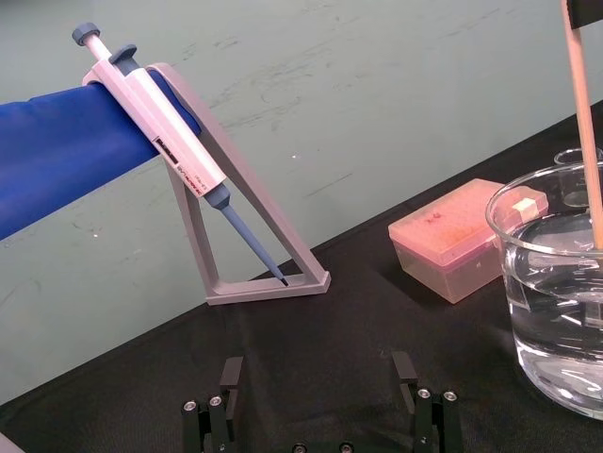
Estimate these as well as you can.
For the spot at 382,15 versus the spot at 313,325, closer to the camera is the spot at 313,325.
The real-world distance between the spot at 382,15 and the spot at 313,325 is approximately 566mm.
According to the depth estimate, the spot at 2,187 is 232mm from the camera.
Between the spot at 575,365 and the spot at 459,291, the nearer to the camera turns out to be the spot at 575,365.
